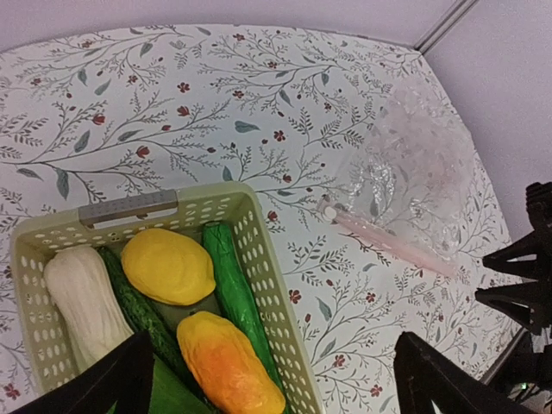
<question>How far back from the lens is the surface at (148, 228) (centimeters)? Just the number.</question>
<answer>23.7</answer>
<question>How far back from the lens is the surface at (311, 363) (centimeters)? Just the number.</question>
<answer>28.8</answer>
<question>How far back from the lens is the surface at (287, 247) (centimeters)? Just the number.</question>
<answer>32.6</answer>
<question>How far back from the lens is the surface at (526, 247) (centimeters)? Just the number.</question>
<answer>19.6</answer>
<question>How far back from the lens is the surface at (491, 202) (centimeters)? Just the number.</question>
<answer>51.3</answer>
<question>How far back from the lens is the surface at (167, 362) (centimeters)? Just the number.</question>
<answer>21.8</answer>
